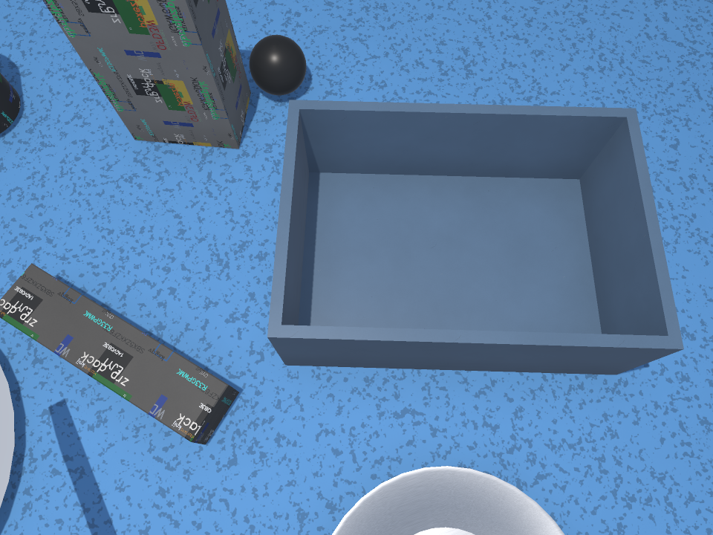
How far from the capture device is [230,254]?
0.44 meters

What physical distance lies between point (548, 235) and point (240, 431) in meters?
0.29

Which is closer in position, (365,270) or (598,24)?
(365,270)

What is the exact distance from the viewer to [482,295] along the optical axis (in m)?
0.42

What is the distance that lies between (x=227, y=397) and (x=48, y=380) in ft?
0.47

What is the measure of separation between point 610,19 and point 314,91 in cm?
30.8

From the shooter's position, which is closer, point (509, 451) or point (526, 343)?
point (526, 343)

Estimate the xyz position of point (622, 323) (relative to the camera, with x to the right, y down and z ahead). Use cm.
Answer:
(19.0, 4.0, 37.9)

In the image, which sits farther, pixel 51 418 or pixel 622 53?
pixel 622 53

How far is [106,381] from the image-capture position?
362mm

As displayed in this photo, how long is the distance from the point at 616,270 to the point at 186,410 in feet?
1.06

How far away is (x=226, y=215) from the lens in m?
0.45

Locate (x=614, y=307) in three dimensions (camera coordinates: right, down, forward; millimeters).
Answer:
(191, 29, 390)

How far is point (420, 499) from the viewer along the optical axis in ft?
1.17

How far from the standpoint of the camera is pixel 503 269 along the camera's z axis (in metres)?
0.43

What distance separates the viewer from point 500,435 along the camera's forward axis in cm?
38.5

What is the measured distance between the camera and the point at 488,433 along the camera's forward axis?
1.266 ft
